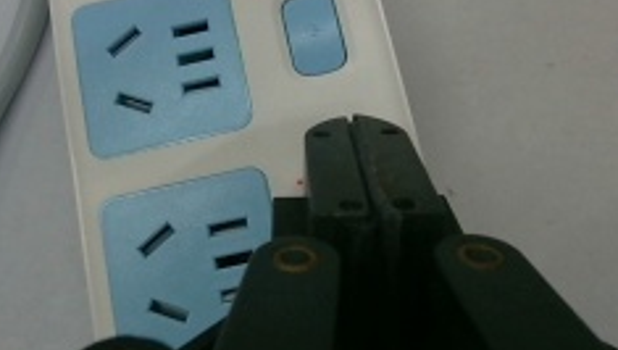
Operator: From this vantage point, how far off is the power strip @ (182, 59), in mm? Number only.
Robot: 120
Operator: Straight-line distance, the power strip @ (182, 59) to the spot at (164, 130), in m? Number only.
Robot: 0.016
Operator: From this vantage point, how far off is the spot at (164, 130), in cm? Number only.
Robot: 11.6
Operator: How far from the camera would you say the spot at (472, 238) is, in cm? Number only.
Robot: 7.5
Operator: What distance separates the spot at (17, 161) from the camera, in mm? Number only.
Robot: 146
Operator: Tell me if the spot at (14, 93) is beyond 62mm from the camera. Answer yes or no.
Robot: Yes.
